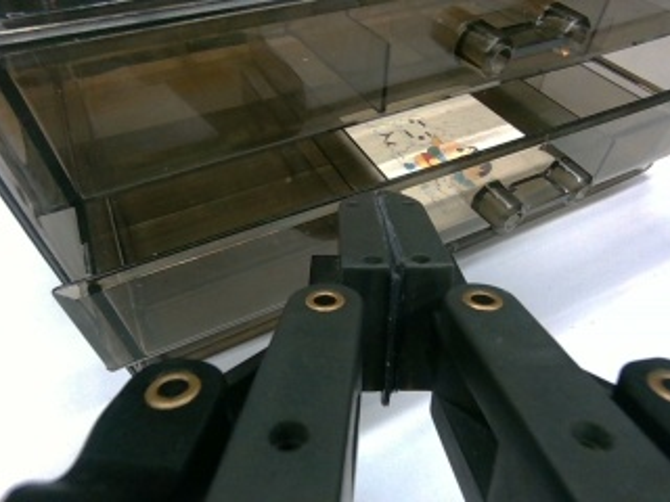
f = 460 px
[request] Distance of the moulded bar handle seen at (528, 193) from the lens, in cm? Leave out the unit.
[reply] 12.0
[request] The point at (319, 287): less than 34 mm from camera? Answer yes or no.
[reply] no
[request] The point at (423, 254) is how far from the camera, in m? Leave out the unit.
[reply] 0.082
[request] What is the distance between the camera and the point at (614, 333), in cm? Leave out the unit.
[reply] 15.5
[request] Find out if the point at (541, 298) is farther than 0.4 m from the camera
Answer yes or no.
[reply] no
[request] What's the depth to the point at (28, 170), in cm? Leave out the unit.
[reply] 8.2
